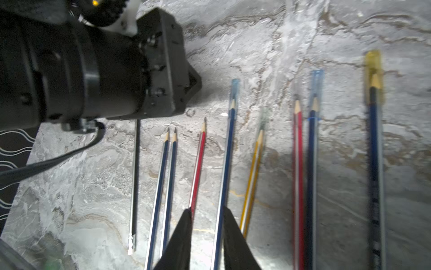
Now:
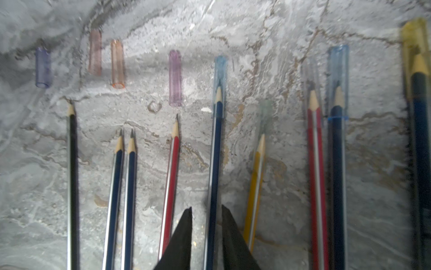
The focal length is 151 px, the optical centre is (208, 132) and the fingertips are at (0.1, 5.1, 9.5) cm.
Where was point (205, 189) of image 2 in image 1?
[221, 167]
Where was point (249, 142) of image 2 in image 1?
[253, 136]
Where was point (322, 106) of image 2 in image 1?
[303, 111]
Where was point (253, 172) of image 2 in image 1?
[253, 156]
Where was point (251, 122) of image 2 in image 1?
[255, 122]
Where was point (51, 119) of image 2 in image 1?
[125, 121]
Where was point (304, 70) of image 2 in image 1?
[293, 86]
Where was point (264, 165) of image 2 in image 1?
[261, 151]
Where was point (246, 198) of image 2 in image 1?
[248, 174]
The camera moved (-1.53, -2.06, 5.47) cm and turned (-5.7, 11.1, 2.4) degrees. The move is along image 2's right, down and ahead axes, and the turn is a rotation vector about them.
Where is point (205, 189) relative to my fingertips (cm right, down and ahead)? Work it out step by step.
Same point in image 1: (221, 167)
Lens distortion: small
With the camera's turn undone = (221, 167) rotated by (5.7, -11.1, -2.4) degrees = (193, 152)
Parallax in y = 152 - 189 = -37 px
Pixels from centre = 152 - 132 = 20 px
Depth = (focal length · move down - pixels from centre · move ahead) / parallax = (151 · (-2.06) - 20 · 5.47) / (-37) = (-311.06 - 109.4) / (-37) = -420.46 / (-37) = 11.4 cm
Right of the camera ≈ -0.2 cm
Down from the camera ≈ 4.1 cm
Offset = (right, down, depth) - fingertips = (-0.2, 4.1, 11.4) - (0.1, 5.1, 9.5) = (-0.3, -1.0, 1.9) cm
Between the fingers? no
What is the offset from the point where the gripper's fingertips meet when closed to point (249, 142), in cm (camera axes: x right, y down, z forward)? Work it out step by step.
Same point in image 1: (253, 136)
Lens distortion: small
With the camera's turn undone = (253, 136) rotated by (5.7, -11.1, -2.4) degrees = (222, 120)
Parallax in x = 222 - 249 = -27 px
Pixels from centre = 222 - 208 = 14 px
Depth = (focal length · move right - pixels from centre · move ahead) / parallax = (151 · (-1.53) - 14 · 5.47) / (-27) = (-231.03 - 76.58) / (-27) = -307.61 / (-27) = 11.4 cm
Right of the camera = (x - centre x) · depth / focal length = (249 - 208) · 11.4 / 151 = 3.1 cm
Down from the camera = (y - centre y) · depth / focal length = (142 - 132) · 11.4 / 151 = 0.8 cm
Offset = (right, down, depth) - fingertips = (3.1, 0.8, 11.4) - (0.1, 5.1, 9.5) = (3.0, -4.3, 1.9) cm
Between the fingers? no
